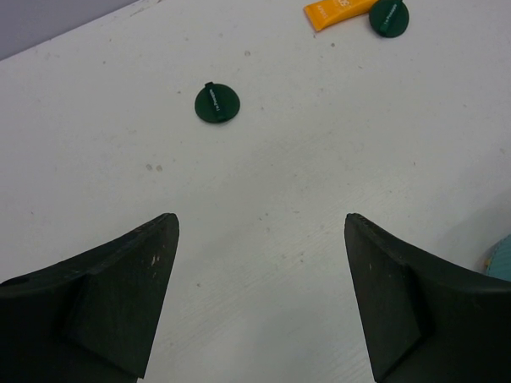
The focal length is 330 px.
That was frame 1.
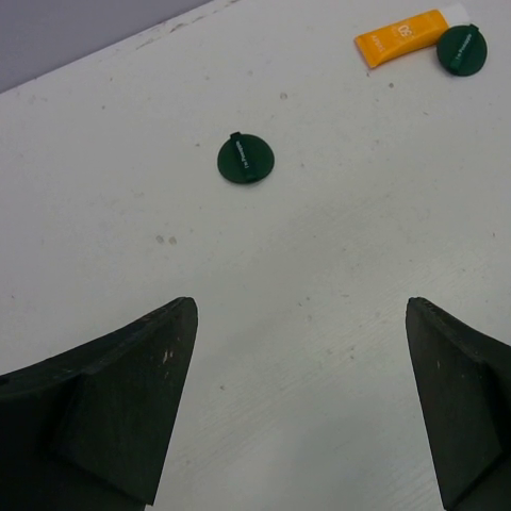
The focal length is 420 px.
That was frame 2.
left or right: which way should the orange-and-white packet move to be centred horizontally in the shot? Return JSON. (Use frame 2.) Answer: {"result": "left"}
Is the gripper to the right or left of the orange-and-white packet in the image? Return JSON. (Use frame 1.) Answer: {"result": "left"}
